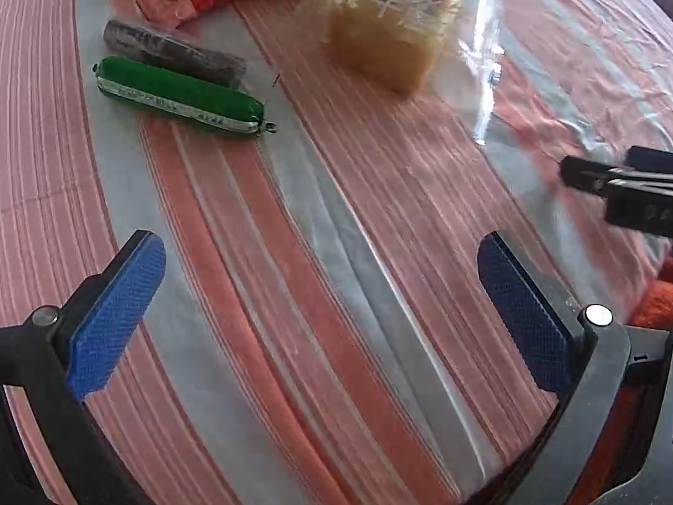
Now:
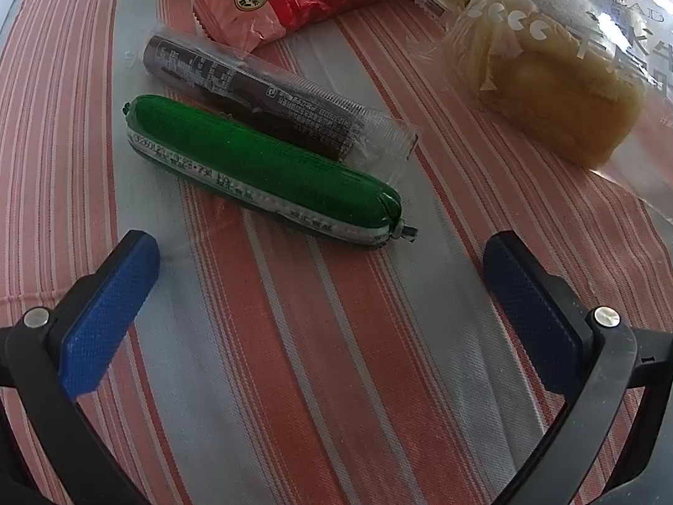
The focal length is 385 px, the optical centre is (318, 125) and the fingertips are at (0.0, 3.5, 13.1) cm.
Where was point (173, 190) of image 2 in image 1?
[128, 114]
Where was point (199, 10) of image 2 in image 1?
[139, 2]
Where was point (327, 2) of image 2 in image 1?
out of view
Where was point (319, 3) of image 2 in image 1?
out of view
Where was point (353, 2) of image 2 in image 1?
out of view
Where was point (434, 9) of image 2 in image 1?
out of view
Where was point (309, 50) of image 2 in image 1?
[214, 24]
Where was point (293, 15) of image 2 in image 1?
[203, 2]
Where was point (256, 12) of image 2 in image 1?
[178, 2]
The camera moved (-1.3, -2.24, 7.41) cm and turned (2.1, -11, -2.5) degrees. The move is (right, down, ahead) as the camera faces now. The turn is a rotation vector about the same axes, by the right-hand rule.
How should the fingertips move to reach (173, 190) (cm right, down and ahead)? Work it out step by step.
In image 1: (128, 114)
Lens distortion: too large to triangulate
Depth by eye ≈ 11.9 cm
Right of the camera ≈ -4.8 cm
Down from the camera ≈ 2.1 cm
Offset = (right, down, depth) - fingertips = (-4.8, 2.1, 11.9) - (0.0, 3.5, 13.1) = (-4.8, -1.4, -1.2) cm
Would the fingertips close on that exact spot? maybe
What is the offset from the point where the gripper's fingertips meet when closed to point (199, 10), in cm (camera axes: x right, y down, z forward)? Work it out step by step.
In image 1: (139, 2)
Lens distortion: too large to triangulate
Depth by eye ≈ 14.7 cm
Right of the camera ≈ -4.9 cm
Down from the camera ≈ -4.7 cm
Offset = (right, down, depth) - fingertips = (-4.9, -4.7, 14.7) - (0.0, 3.5, 13.1) = (-4.9, -8.2, 1.6) cm
Would the fingertips close on that exact spot? no
